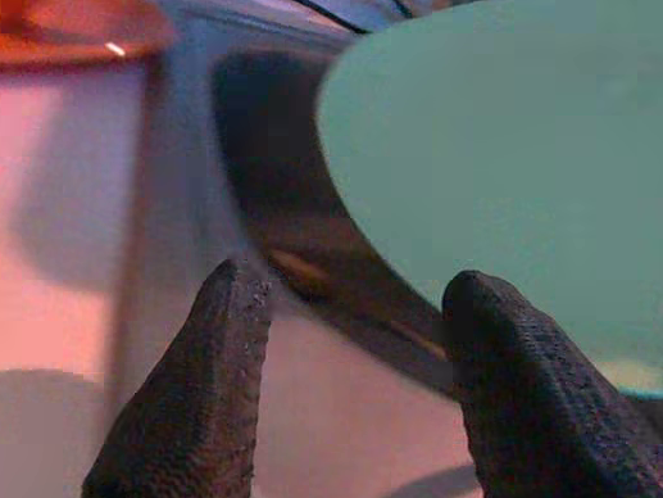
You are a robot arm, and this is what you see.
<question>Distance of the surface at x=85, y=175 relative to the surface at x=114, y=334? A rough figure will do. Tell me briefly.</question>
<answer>The distance is about 8cm.</answer>
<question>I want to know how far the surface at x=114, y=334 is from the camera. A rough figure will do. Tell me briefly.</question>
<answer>Roughly 13cm.</answer>
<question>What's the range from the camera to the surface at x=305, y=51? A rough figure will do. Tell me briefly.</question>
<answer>Depth: 41cm.</answer>
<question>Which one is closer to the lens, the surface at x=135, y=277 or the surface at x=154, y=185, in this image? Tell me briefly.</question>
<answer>That would be the surface at x=135, y=277.</answer>
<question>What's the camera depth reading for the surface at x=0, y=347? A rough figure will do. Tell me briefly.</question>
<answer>Somewhere near 11cm.</answer>
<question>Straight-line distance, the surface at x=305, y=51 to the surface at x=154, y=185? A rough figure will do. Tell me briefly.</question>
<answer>About 26cm, straight-line.</answer>
